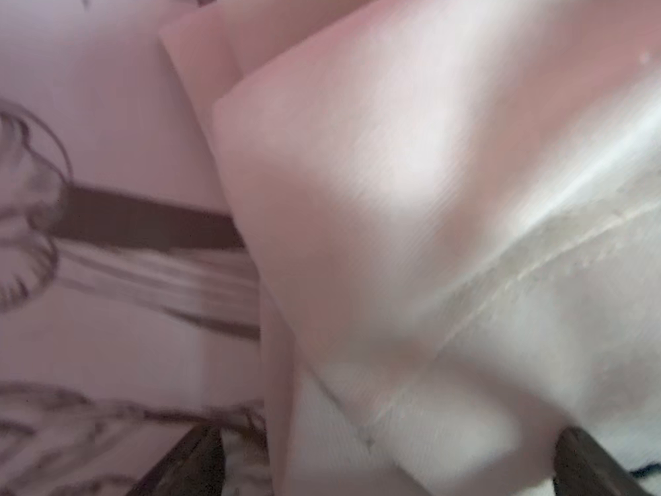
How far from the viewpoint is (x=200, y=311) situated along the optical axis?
0.107 meters

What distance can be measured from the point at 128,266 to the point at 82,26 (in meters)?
0.048

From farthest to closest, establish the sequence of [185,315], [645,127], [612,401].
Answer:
[185,315], [612,401], [645,127]

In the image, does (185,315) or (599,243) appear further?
(185,315)

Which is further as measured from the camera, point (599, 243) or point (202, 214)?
point (202, 214)

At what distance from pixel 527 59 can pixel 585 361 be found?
0.055 meters

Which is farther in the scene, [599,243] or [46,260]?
[46,260]

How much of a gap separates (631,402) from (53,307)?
11.5cm

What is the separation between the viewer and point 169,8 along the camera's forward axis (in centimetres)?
10.4

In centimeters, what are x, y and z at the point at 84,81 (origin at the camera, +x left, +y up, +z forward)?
(5.0, 3.3, 9.8)

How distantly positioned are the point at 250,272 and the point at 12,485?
54 millimetres

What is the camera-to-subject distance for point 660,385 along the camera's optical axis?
81 mm

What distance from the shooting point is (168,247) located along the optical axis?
0.104 metres

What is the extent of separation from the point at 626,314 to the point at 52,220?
0.364 ft

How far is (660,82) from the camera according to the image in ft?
0.181

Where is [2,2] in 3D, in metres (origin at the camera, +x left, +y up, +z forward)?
(0.063, 0.045, 0.092)

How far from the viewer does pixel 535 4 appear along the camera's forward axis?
6.3 centimetres

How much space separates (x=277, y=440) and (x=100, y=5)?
98 mm

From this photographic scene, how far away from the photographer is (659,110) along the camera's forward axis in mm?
57

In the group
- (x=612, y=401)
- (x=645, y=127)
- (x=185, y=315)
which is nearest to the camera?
(x=645, y=127)

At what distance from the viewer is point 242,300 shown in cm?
11.1

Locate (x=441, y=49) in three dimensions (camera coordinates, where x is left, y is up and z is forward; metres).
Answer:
(-0.018, 0.030, 0.068)

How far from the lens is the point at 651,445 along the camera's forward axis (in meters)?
0.087
